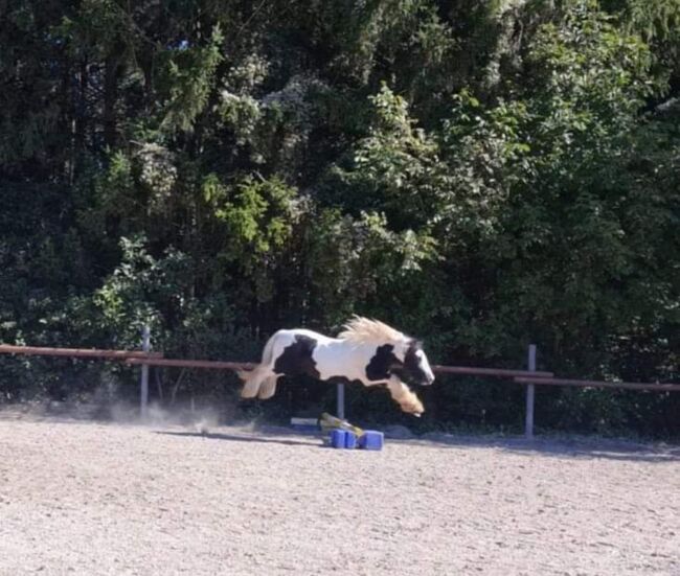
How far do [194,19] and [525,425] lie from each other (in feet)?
26.3

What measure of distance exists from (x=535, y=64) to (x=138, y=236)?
21.9 feet

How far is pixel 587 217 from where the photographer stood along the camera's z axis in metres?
15.4

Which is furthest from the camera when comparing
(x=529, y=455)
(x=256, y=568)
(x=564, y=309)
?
(x=564, y=309)

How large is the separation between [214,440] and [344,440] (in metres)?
1.68

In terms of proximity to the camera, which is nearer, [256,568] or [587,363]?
[256,568]

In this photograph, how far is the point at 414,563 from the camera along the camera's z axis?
24.1 ft

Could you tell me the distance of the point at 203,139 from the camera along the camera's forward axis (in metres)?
17.5

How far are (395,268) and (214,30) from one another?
4.52 meters

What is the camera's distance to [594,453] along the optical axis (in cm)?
1405

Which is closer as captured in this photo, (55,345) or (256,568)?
(256,568)

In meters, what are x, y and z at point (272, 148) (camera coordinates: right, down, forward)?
(-1.03, -2.12, 16.61)

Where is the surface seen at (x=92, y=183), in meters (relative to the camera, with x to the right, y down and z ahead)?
(-3.83, -1.62, 16.88)

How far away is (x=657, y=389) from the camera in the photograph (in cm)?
1516

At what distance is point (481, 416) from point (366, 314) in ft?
7.67

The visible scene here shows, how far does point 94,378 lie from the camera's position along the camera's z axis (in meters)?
16.7

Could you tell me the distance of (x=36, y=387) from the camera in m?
16.7

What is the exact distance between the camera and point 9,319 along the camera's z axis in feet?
55.6

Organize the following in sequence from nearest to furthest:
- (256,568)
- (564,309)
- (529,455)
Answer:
(256,568) → (529,455) → (564,309)

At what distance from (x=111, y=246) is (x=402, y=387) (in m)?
6.21

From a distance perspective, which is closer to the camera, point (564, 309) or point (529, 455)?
point (529, 455)

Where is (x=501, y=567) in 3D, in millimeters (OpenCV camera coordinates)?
(1095, 1892, 7383)

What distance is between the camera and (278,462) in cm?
1153
